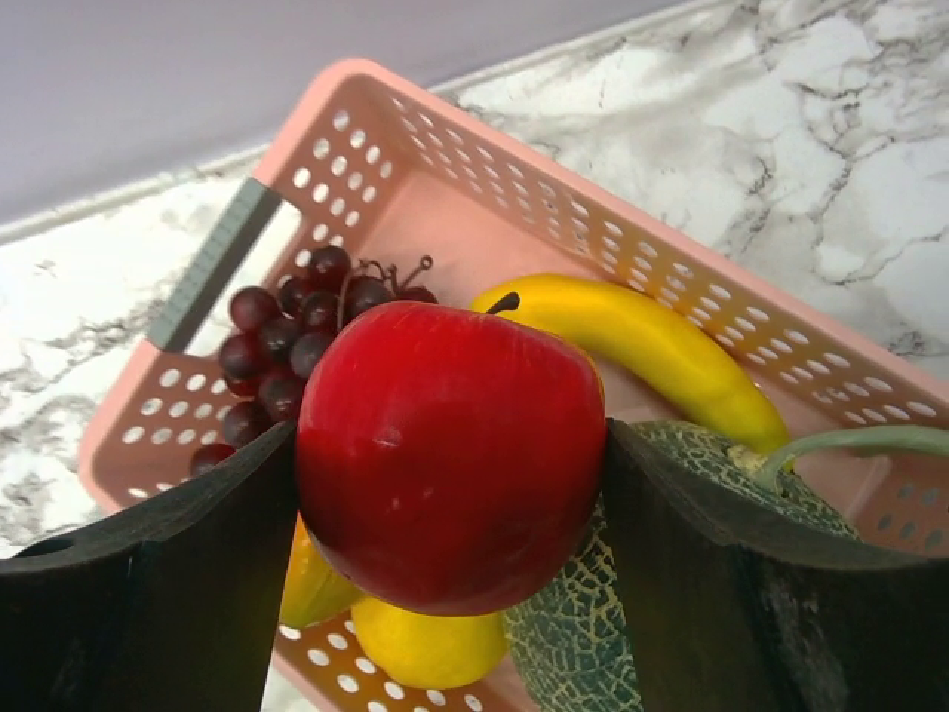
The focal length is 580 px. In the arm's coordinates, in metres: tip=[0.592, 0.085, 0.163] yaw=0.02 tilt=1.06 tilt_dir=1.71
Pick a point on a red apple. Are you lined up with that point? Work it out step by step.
Red apple: pixel (444, 454)
Spot straight below the gripper: (454, 436)
Error right in the picture ≈ 0.009 m
Error up in the picture ≈ -0.005 m
Picture right, in the arm's axes = (cos(yaw), sin(yaw)) = (cos(0.02), sin(0.02)) = (1.000, 0.020)
Picture up, in the arm's axes = (-sin(yaw), cos(yaw)) = (-0.020, 1.000)
Move = error right * picture right + error up * picture up = 0.009 * (1.000, 0.020) + (-0.005) * (-0.020, 1.000) = (0.009, -0.005) m
New position = tip + move = (0.592, 0.085) + (0.009, -0.005) = (0.601, 0.080) m
Distance to move = sqrt(0.009^2 + (-0.005)^2) = 0.010 m
Lined up (within 0.02 m)? 0.010 < 0.02, so yes
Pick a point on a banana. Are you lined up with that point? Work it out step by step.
Banana: pixel (651, 347)
Spot straight below the gripper: (454, 436)
Error right in the picture ≈ 0.059 m
Error up in the picture ≈ 0.040 m
Picture right, in the arm's axes = (cos(yaw), sin(yaw)) = (cos(0.02), sin(0.02)) = (1.000, 0.020)
Picture up, in the arm's axes = (-sin(yaw), cos(yaw)) = (-0.020, 1.000)
Move = error right * picture right + error up * picture up = 0.059 * (1.000, 0.020) + 0.040 * (-0.020, 1.000) = (0.058, 0.041) m
New position = tip + move = (0.592, 0.085) + (0.058, 0.041) = (0.650, 0.126) m
Distance to move = sqrt(0.058^2 + 0.041^2) = 0.071 m
Lined up (within 0.02 m)? 0.071 >= 0.02, so no
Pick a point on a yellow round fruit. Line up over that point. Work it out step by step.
Yellow round fruit: pixel (423, 647)
Spot straight below the gripper: (454, 436)
Error right in the picture ≈ -0.030 m
Error up in the picture ≈ -0.072 m
Picture right, in the arm's axes = (cos(yaw), sin(yaw)) = (cos(0.02), sin(0.02)) = (1.000, 0.020)
Picture up, in the arm's axes = (-sin(yaw), cos(yaw)) = (-0.020, 1.000)
Move = error right * picture right + error up * picture up = -0.030 * (1.000, 0.020) + (-0.072) * (-0.020, 1.000) = (-0.029, -0.073) m
New position = tip + move = (0.592, 0.085) + (-0.029, -0.073) = (0.563, 0.012) m
Distance to move = sqrt((-0.029)^2 + (-0.073)^2) = 0.079 m
Lined up before the move (within 0.02 m)? 0.079 >= 0.02, so no
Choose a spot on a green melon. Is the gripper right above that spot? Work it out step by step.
Green melon: pixel (595, 623)
Spot straight below the gripper: (454, 436)
Error right in the picture ≈ 0.033 m
Error up in the picture ≈ -0.051 m
Picture right, in the arm's axes = (cos(yaw), sin(yaw)) = (cos(0.02), sin(0.02)) = (1.000, 0.020)
Picture up, in the arm's axes = (-sin(yaw), cos(yaw)) = (-0.020, 1.000)
Move = error right * picture right + error up * picture up = 0.033 * (1.000, 0.020) + (-0.051) * (-0.020, 1.000) = (0.034, -0.050) m
New position = tip + move = (0.592, 0.085) + (0.034, -0.050) = (0.626, 0.035) m
Distance to move = sqrt(0.034^2 + (-0.050)^2) = 0.060 m
Lined up (within 0.02 m)? 0.060 >= 0.02, so no
